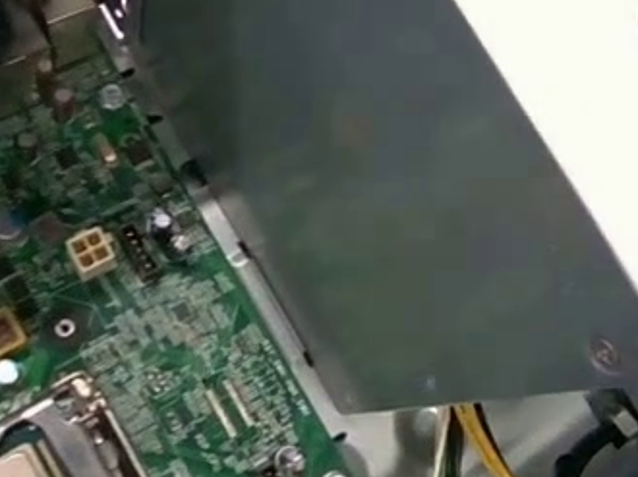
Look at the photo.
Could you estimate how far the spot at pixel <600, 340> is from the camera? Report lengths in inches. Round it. 4 inches
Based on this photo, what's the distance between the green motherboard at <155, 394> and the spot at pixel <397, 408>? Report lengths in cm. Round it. 7 centimeters
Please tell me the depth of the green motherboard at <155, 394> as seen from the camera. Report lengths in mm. 212 millimeters
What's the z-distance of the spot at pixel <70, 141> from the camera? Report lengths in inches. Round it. 9 inches
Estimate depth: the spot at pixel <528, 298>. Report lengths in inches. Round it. 5 inches
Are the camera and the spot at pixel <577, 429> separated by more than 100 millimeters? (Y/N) Y
